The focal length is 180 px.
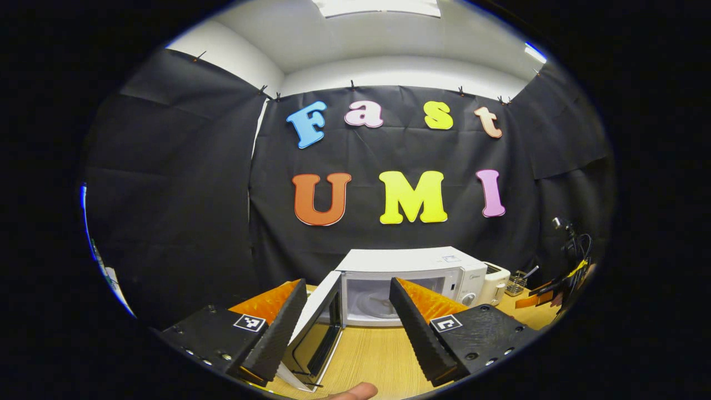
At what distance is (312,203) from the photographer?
861 mm

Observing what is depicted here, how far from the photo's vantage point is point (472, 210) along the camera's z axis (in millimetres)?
749

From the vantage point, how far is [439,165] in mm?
840

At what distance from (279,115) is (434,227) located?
118.4cm

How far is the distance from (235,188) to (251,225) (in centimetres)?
24.3

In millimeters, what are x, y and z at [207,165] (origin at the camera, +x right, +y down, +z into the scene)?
(-692, -195, 613)

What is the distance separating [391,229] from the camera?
0.82 metres

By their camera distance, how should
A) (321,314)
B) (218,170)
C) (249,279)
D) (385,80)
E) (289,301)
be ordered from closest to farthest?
(289,301) < (321,314) < (218,170) < (249,279) < (385,80)

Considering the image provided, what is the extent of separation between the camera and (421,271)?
0.37 meters

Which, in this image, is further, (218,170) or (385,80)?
(385,80)

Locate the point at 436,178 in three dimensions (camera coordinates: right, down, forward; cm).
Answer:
(42.6, -13.6, 83.2)

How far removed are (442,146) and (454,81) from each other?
81.0 cm

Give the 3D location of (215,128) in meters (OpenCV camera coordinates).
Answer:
(-0.706, -0.428, 0.622)

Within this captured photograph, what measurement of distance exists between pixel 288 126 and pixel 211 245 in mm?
865

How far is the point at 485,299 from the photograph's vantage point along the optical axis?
0.36 metres

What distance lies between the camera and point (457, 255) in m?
0.46

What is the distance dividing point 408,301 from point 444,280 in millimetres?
358

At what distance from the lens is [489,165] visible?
0.76m

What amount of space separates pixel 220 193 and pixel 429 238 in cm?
105.1

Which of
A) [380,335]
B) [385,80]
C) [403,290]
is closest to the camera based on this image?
[403,290]

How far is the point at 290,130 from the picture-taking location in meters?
0.94

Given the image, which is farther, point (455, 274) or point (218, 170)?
point (218, 170)

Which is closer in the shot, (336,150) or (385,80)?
(336,150)
